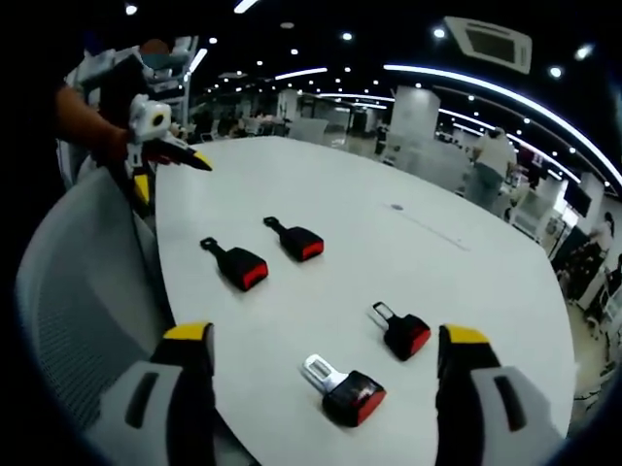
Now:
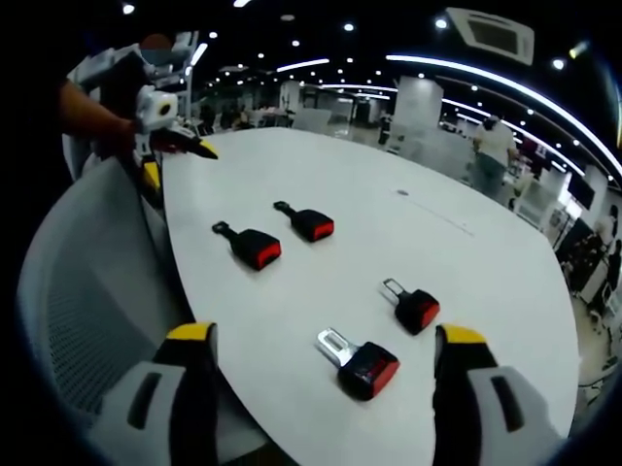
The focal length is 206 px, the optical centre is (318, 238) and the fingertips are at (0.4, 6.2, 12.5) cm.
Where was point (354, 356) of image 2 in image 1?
[339, 384]
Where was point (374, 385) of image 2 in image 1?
[359, 413]
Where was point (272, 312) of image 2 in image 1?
[258, 336]
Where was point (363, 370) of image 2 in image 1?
[349, 398]
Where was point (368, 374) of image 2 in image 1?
[354, 402]
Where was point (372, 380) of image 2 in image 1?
[357, 408]
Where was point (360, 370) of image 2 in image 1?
[345, 398]
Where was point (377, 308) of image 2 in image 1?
[365, 333]
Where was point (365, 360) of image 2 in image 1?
[351, 388]
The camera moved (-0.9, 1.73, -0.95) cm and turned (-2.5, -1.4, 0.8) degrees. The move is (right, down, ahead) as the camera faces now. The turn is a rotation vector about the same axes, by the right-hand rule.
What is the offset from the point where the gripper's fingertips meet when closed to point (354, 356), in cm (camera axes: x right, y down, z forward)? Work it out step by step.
Same point in image 1: (339, 384)
Lens distortion: too large to triangulate
Depth ≈ 16.9 cm
Right of the camera ≈ 3.4 cm
Down from the camera ≈ 11.1 cm
From the fingertips = (right, down, depth) − fingertips = (3.4, 11.1, 16.9) − (0.4, 6.2, 12.5) = (3.0, 4.9, 4.4) cm
Is that point where the fingertips would close? no
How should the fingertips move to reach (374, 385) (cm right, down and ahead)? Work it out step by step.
Same point in image 1: (359, 413)
Lens distortion: too large to triangulate
Depth ≈ 14.1 cm
Right of the camera ≈ 4.9 cm
Down from the camera ≈ 12.9 cm
From the fingertips = (right, down, depth) − fingertips = (4.9, 12.9, 14.1) − (0.4, 6.2, 12.5) = (4.5, 6.7, 1.6) cm
Is that point where the fingertips would close? no
